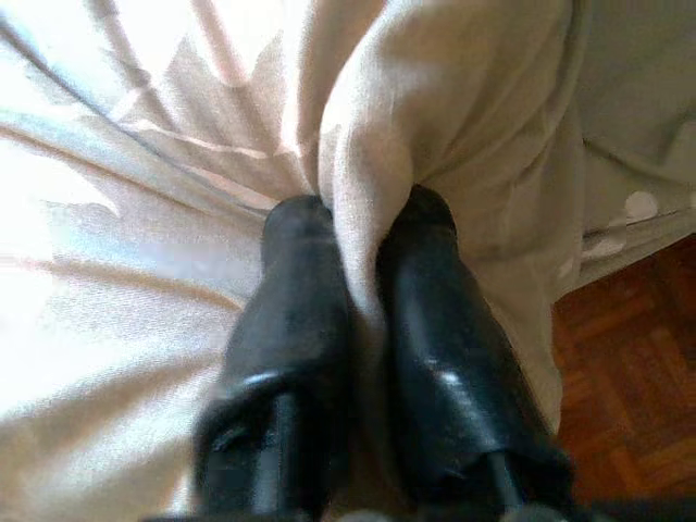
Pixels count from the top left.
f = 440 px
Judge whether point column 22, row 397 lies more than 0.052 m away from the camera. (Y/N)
Y

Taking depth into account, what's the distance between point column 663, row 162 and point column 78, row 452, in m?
0.220 m

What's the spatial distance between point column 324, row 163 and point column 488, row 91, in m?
0.035 m

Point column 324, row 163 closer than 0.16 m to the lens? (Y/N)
Y

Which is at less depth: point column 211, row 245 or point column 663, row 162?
point column 211, row 245

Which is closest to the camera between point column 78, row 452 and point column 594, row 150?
point column 78, row 452

